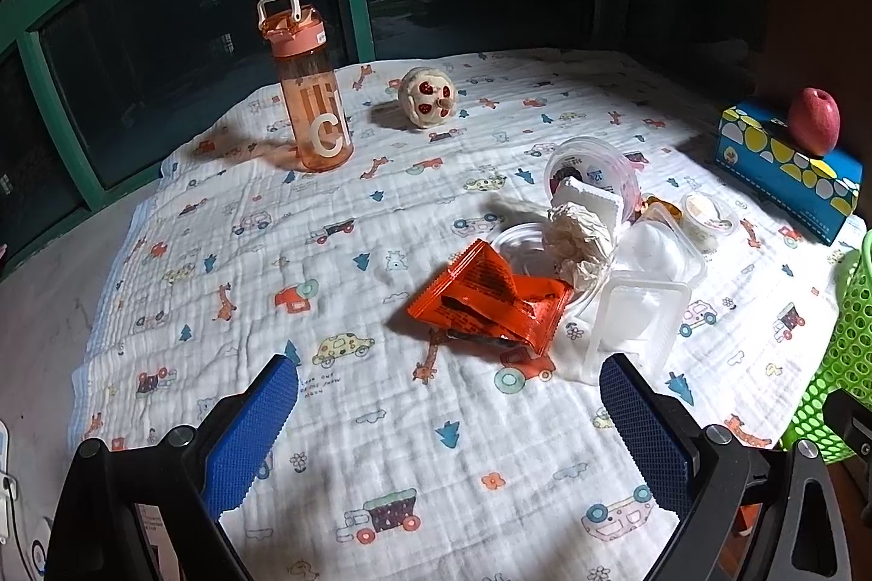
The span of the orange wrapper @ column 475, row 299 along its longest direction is ten centimetres.
